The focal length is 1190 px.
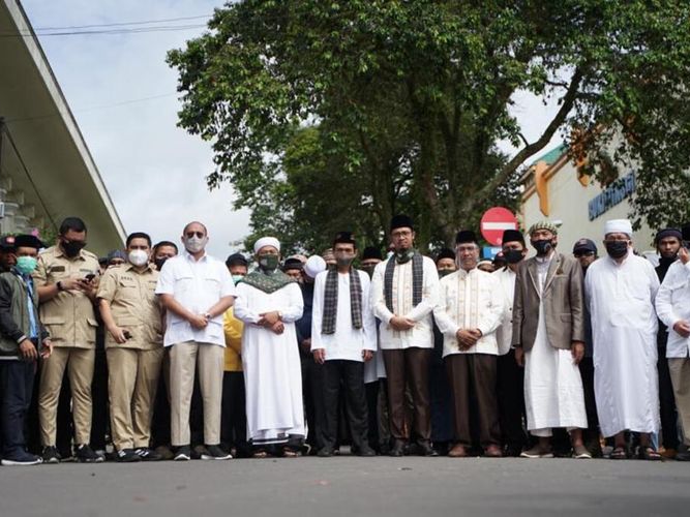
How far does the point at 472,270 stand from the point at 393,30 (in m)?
8.22

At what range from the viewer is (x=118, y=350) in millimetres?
10478

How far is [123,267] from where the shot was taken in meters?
10.8

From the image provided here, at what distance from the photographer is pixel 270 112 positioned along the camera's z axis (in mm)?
19370

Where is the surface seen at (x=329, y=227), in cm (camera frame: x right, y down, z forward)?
(-46, -90, 3516)

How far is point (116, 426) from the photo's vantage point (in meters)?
10.3

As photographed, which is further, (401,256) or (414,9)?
(414,9)

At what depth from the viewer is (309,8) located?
62.3 ft

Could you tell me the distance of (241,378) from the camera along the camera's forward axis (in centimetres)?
1145

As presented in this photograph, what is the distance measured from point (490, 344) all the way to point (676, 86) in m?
12.3

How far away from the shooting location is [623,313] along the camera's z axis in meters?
10.6

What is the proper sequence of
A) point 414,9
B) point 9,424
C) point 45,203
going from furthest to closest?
point 45,203, point 414,9, point 9,424

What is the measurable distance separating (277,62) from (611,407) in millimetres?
11482

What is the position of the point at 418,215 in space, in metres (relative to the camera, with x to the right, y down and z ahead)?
(2.22, -1.30, 36.14)

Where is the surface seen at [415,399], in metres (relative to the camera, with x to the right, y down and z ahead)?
(0.64, 1.28, 10.82)

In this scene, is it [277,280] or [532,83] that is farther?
[532,83]

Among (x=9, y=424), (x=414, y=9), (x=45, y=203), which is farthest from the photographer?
(x=45, y=203)

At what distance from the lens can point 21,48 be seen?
21502 millimetres

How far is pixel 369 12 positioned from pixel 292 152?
2047 centimetres

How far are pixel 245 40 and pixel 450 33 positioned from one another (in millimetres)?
3979

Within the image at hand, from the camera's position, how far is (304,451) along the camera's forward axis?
11.4 m

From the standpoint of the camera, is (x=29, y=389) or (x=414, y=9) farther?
(x=414, y=9)

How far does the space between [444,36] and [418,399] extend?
8978mm
